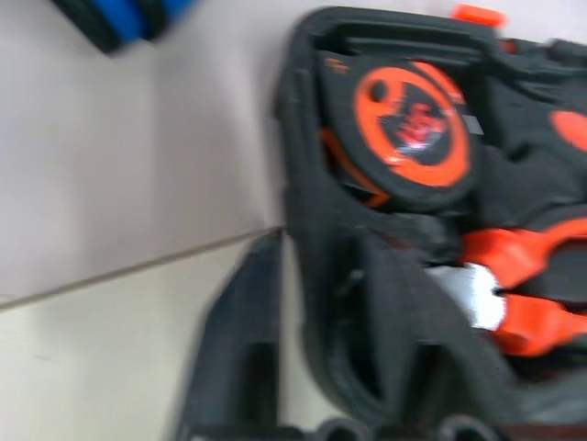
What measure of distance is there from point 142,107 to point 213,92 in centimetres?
2.5

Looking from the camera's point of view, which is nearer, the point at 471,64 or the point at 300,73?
the point at 300,73

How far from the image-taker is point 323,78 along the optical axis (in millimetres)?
115

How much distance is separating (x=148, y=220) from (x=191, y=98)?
0.154 feet

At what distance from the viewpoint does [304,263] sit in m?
0.101

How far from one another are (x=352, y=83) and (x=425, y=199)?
44 millimetres

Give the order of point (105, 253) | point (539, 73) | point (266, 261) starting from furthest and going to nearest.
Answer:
1. point (539, 73)
2. point (105, 253)
3. point (266, 261)

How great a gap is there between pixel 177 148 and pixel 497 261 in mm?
110

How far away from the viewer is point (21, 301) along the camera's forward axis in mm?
100

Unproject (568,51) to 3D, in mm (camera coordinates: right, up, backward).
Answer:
(121, 75, -158)

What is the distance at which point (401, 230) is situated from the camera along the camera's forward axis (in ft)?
0.365

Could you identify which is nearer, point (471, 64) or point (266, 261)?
point (266, 261)

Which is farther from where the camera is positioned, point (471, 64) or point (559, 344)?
point (471, 64)

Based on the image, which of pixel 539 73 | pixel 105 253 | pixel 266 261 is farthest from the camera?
pixel 539 73

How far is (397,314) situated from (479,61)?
12.2cm

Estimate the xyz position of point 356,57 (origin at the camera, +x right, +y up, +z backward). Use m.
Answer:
(0.021, 0.055, -0.121)

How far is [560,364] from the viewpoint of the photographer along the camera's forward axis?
0.108 m

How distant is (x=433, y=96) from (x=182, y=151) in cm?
8.9

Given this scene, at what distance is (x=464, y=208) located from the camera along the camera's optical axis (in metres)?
0.120

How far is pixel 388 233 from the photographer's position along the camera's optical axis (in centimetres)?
10.9

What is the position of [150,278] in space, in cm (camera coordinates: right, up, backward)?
(-4.4, -1.7, -11.1)

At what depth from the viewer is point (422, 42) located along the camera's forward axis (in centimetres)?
13.5

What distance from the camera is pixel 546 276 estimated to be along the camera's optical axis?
11.3 centimetres
